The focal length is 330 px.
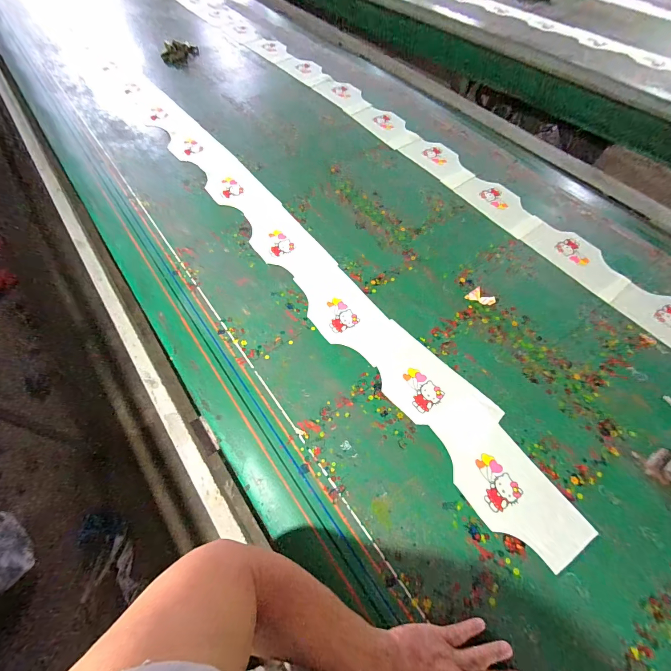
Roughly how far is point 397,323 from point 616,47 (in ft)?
5.131

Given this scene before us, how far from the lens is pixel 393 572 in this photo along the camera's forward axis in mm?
500

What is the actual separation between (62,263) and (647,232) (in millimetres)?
2971

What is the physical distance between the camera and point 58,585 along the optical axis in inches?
44.89

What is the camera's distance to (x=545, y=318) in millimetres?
735

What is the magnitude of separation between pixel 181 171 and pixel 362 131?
1.879ft

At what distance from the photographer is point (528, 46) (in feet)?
4.664

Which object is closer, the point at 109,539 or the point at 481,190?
the point at 481,190

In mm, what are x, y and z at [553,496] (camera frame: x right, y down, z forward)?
(368, 272, 557)

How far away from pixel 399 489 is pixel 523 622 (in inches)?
9.48

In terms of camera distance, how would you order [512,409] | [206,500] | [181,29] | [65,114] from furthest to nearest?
[181,29], [65,114], [512,409], [206,500]

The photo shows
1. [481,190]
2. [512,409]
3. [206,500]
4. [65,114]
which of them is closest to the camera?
[206,500]

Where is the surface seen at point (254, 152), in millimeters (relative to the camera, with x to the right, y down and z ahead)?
(-248, -560, 1011)

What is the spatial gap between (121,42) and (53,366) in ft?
4.592

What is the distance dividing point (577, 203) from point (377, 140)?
1.976ft

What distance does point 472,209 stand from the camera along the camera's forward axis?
0.884 meters

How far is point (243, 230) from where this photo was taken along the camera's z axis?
33.07 inches

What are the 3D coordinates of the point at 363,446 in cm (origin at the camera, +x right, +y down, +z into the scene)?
(4.9, 19.8, 58.7)

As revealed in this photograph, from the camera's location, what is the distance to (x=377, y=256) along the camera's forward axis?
801mm

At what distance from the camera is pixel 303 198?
0.903 meters

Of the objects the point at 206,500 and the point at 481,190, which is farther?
the point at 481,190

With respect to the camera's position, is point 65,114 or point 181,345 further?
point 65,114

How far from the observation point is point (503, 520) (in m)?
0.538
